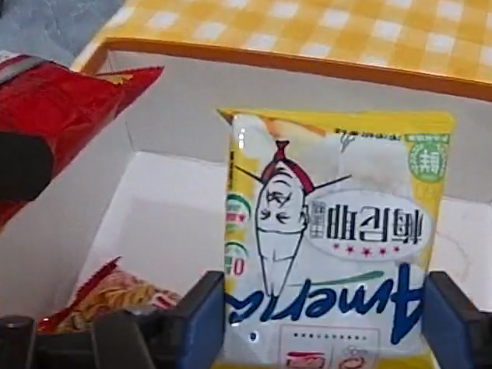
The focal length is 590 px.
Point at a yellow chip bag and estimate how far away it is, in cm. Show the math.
Position in the image: (334, 200)
Endpoints: (225, 246), (428, 260)
Size in pixels = √((428 − 225)² + (260 − 246)²) = 203 px
Physical size ≈ 4.8 cm
Distance = focal length × physical size / size in pixels = 590 × 4.8 / 203 = 14.0 cm
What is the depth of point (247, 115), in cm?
13.7
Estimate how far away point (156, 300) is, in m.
0.316
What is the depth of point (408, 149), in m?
0.139
